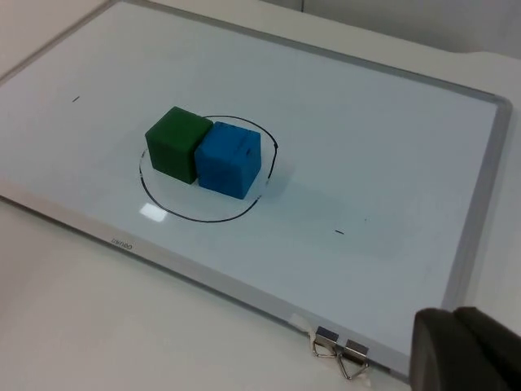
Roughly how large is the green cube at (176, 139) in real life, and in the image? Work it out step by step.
Real span: about 6.6 cm
Edges: (164, 172), (188, 112)
Span in the image = sqrt((188 - 164)^2 + (172 - 112)^2) = 65 px
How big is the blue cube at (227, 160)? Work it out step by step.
Real span: about 6.7 cm
Edges: (217, 191), (239, 127)
Span in the image = sqrt((239 - 217)^2 + (191 - 127)^2) = 68 px
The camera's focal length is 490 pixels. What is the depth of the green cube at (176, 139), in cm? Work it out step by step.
Depth = focal length * real span / span in the image = 490 * 6.6 / 65 = 49.8 cm
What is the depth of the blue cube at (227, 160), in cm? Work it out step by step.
Depth = focal length * real span / span in the image = 490 * 6.7 / 68 = 48.3 cm
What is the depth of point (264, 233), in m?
0.471
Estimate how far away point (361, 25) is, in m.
0.763
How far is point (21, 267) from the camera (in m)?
0.449
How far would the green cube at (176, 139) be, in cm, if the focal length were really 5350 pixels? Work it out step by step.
Depth = focal length * real span / span in the image = 5350 * 6.6 / 65 = 543.2 cm
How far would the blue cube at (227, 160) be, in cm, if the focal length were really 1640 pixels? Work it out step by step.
Depth = focal length * real span / span in the image = 1640 * 6.7 / 68 = 161.6 cm
